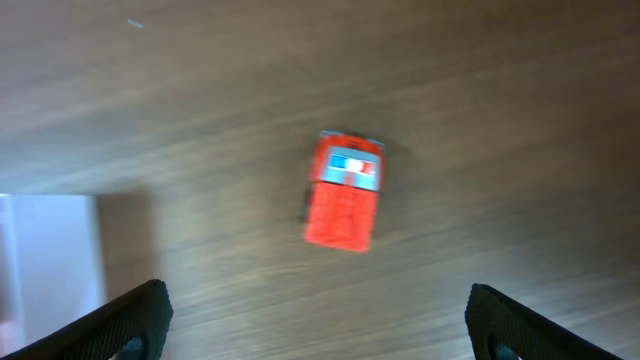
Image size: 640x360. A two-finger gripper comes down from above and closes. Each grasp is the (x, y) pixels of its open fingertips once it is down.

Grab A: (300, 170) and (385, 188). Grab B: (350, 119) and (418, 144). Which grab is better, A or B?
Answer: A

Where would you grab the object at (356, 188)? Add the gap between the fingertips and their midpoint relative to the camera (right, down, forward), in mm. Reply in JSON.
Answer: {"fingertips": [[301, 181], [382, 197]], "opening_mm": 69, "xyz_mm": [21, 9, 274]}

